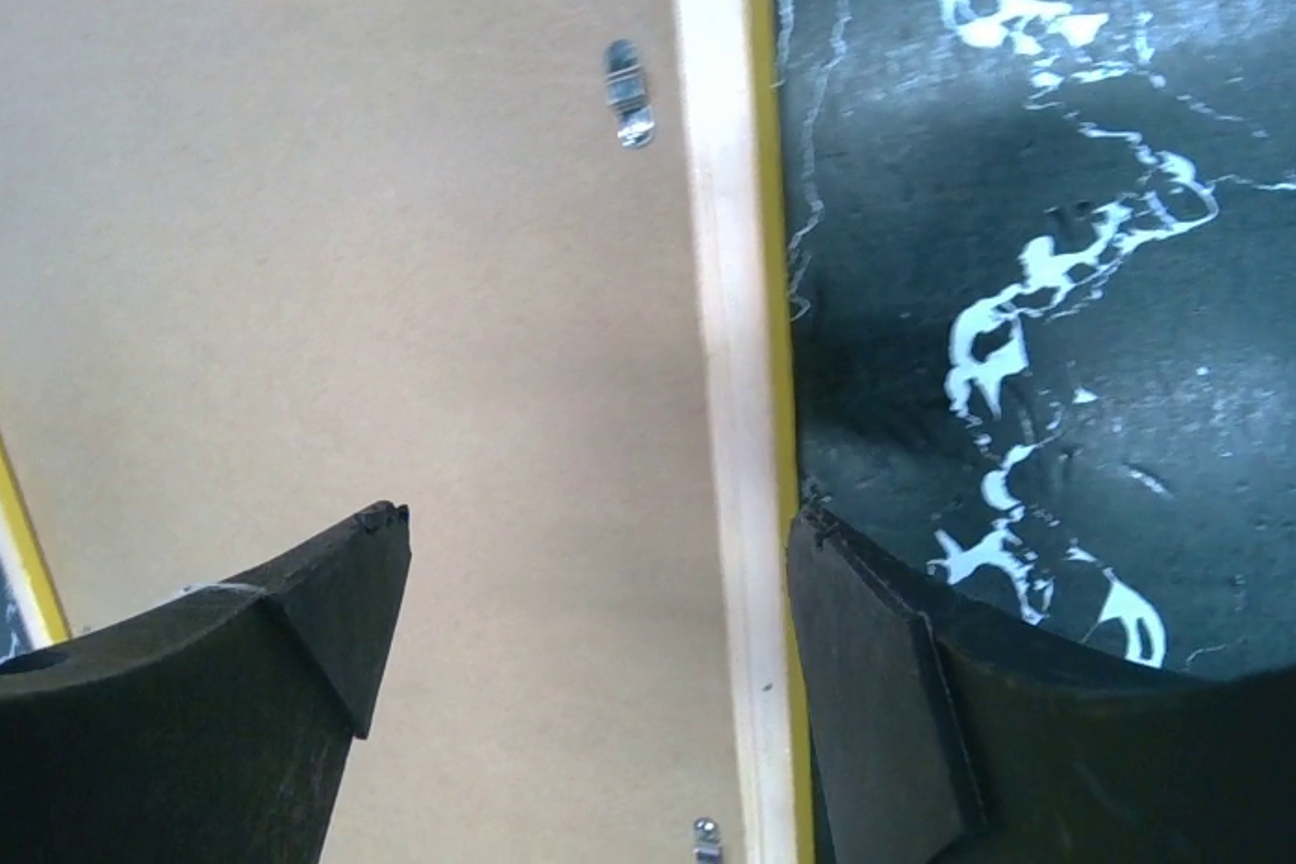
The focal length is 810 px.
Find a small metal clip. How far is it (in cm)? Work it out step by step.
Position in the image: (623, 71)
Endpoints: (617, 41), (638, 146)
Apparent size = √((638 − 617)² + (146 − 41)²) = 107 px
Real size ≈ 2.4 cm
Distance from the camera = focal length × real size ÷ apparent size = 810 × 2.4 ÷ 107 = 18.2 cm
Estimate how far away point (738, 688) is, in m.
0.215
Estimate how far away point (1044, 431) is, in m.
0.182
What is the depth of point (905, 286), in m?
0.184
